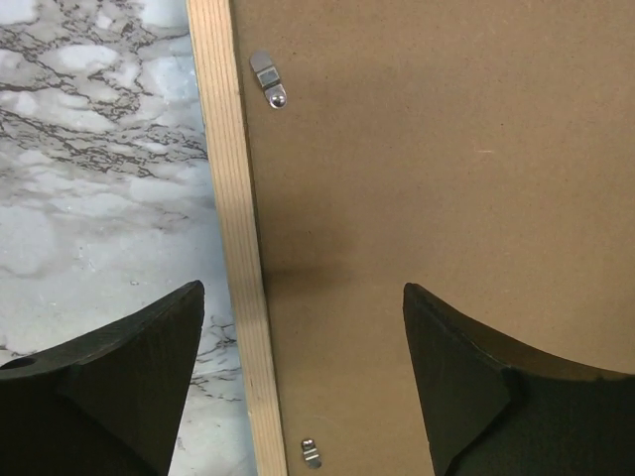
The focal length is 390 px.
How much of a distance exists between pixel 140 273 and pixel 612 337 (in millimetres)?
266

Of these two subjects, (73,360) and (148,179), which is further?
(148,179)

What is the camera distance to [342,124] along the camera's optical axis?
167 mm

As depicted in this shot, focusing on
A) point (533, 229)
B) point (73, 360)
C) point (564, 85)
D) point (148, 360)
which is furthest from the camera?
point (533, 229)

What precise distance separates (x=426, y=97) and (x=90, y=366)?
0.156 metres

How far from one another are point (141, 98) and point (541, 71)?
17.3cm

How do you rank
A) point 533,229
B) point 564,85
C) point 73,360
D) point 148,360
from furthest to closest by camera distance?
point 533,229 → point 564,85 → point 148,360 → point 73,360

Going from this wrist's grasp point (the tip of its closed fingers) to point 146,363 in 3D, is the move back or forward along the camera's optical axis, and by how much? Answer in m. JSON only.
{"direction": "back", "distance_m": 0.050}

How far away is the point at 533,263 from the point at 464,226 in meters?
0.047

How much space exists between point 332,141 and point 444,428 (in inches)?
4.65

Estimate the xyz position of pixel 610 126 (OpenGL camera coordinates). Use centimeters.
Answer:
(14.1, 5.7, -18.7)

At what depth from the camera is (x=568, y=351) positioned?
22.7 centimetres

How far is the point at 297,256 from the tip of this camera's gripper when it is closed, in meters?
0.035

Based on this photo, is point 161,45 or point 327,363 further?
point 327,363

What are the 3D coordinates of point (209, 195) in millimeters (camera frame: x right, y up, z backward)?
(-49, 21, -172)

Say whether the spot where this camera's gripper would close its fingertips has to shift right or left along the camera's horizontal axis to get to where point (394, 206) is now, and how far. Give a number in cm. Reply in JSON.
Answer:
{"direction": "right", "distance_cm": 4.1}

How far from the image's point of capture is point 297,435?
0.694 ft

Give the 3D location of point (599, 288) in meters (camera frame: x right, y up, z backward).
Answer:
(0.157, -0.026, -0.217)

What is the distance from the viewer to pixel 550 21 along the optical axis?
0.166 metres

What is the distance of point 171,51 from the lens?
152mm

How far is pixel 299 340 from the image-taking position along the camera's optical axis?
0.193 meters

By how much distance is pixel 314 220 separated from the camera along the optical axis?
7.01 inches

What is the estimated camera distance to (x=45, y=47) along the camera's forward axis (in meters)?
0.144

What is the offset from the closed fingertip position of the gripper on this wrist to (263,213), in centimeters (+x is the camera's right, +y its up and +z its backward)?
(-1.9, 3.2, -2.5)

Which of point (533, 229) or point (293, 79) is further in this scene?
point (533, 229)

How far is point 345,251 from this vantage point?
0.184 meters

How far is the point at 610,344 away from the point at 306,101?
0.748ft
